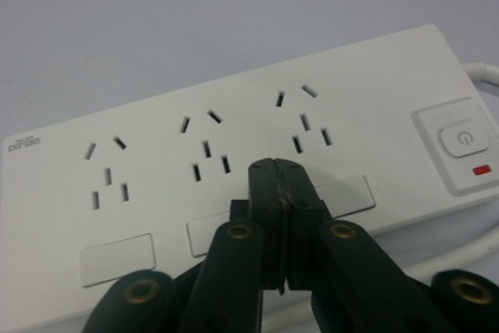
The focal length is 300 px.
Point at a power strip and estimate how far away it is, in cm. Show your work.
Pixel: (124, 176)
Edges: (0, 240), (482, 102)
Size in pixels = sqrt((482 - 0)**2 + (240 - 102)**2) = 501 px
Physical size ~ 21.5 cm
Depth = focal length * physical size / size in pixels = 300 * 21.5 / 501 = 12.9 cm
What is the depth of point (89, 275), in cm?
11.7
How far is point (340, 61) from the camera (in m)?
0.142
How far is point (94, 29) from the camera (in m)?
0.194
